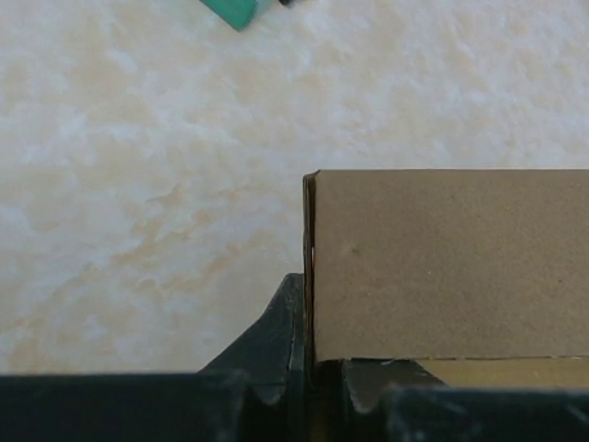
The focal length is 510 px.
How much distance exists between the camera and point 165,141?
36.4 centimetres

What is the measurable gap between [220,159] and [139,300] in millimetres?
118

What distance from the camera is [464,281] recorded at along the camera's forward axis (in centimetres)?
9.4

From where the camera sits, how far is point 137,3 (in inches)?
15.36

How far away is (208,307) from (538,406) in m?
0.319

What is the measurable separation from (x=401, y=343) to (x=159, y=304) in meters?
0.265

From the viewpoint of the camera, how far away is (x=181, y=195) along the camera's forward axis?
14.02 inches

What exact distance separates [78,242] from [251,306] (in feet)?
0.387

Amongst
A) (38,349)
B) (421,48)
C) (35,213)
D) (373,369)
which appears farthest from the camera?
(421,48)

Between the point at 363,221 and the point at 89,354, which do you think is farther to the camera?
the point at 89,354

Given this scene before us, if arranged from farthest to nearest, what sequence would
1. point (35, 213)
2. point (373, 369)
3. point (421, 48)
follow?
point (421, 48) > point (35, 213) > point (373, 369)

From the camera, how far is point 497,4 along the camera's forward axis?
577mm

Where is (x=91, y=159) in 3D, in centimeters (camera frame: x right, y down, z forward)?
(-13.4, -4.1, 34.0)

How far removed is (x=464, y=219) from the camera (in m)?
0.103

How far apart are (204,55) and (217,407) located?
39.7 cm

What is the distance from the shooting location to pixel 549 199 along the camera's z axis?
0.344 feet

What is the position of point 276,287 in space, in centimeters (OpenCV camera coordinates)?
(-1.3, 4.7, 36.1)

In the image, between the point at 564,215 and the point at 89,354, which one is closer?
the point at 564,215

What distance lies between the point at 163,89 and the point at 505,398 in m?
0.377

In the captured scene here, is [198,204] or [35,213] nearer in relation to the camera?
[35,213]

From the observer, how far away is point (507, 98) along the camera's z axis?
53.1 centimetres

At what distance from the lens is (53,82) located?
0.346 m

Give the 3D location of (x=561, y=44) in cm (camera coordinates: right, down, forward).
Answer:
(32.7, -21.6, 60.5)
